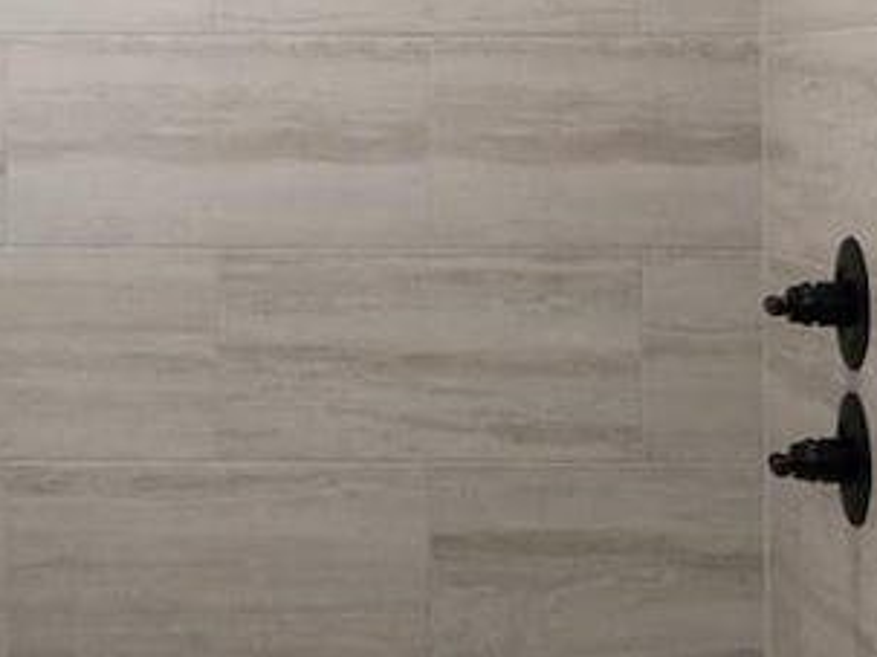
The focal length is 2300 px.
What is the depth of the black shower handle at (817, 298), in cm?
285.2
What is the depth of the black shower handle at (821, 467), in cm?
284.2
